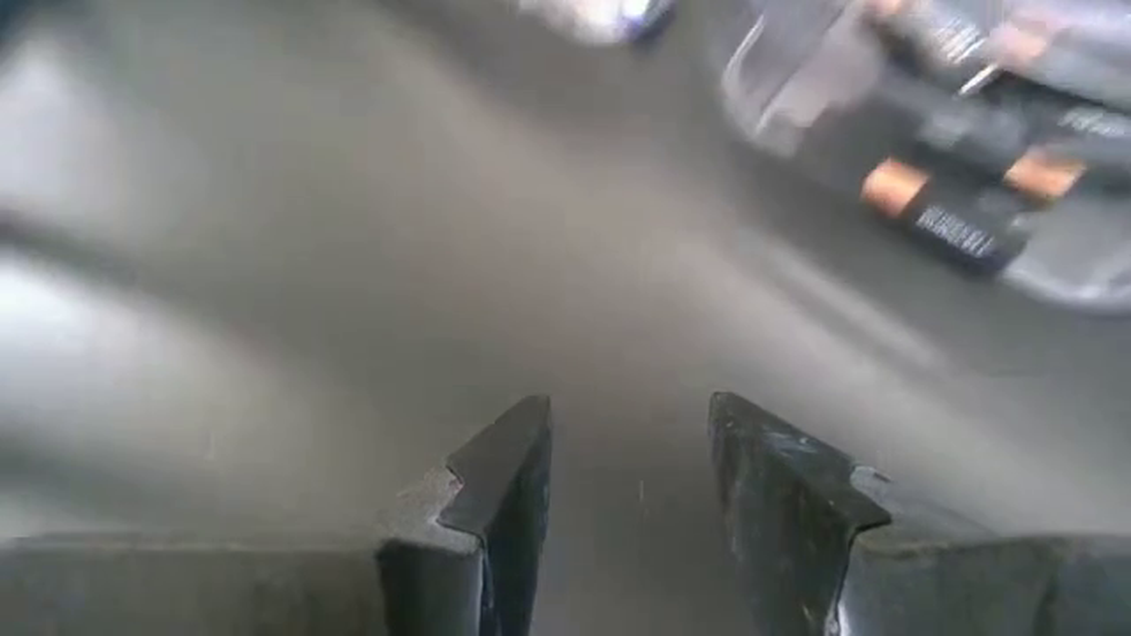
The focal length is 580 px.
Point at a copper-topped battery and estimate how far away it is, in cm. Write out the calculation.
Position in the image: (896, 182)
Edges: (876, 205), (908, 167)
Size in the image = sqrt((908 - 876)^2 + (205 - 167)^2) = 50 px
True size ≈ 1.6 cm
Distance = focal length * true size / size in the image = 580 * 1.6 / 50 = 18.6 cm
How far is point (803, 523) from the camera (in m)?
0.068
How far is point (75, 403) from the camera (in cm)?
28.8
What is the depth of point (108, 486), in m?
0.266
